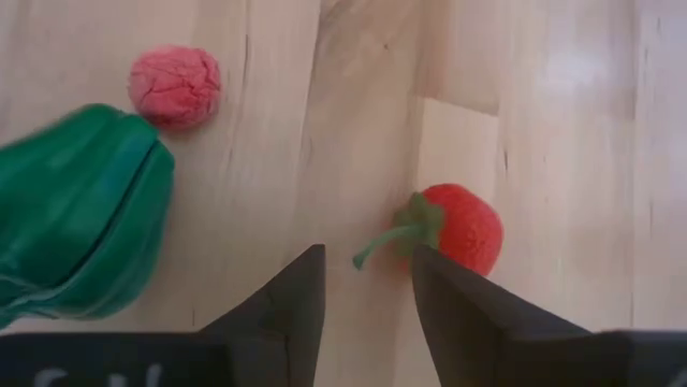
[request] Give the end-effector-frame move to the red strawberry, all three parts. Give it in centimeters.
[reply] right 3.2 cm, then up 0.2 cm, then forward 1.5 cm
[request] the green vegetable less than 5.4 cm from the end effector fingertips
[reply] no
